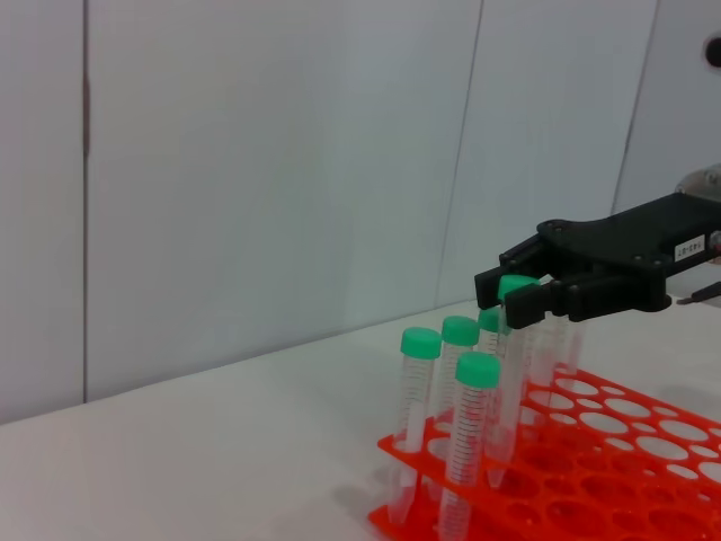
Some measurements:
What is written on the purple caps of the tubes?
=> The caps are green, not purple.
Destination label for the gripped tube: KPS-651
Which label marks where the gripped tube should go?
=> The gripped tube should go to the place labelled KPS-651.
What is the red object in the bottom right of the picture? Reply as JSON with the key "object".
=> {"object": "test tube rack"}
Which sits closer to the camera, point (82,114) or point (428,61), in this frame?
=> point (82,114)
How far is the rack at (587,451) located from point (443,489)?
=> 102 mm
Compare the depth of point (334,234) and the rack at (587,451). Which is farther?
=> point (334,234)
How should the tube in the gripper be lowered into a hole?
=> Keep it upright and lower it gently.
